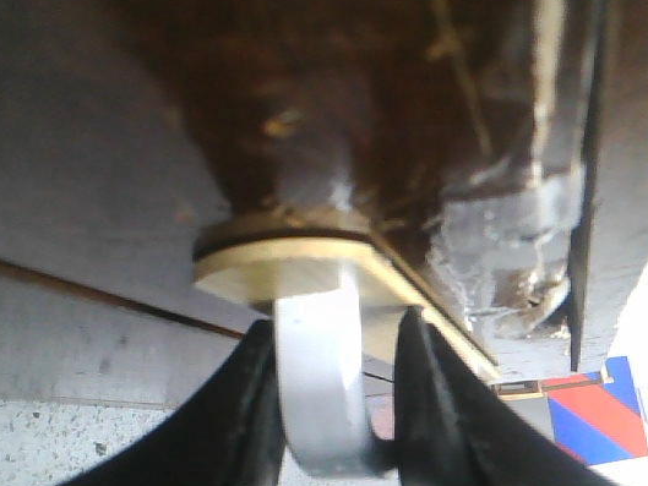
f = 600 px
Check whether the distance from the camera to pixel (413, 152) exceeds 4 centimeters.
yep
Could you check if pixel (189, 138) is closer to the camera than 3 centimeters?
nope
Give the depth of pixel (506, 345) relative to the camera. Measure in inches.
8.0 inches
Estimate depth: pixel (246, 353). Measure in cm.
10.1 centimeters
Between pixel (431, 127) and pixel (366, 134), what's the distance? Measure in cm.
0.7 centimeters
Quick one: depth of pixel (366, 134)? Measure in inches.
2.6 inches
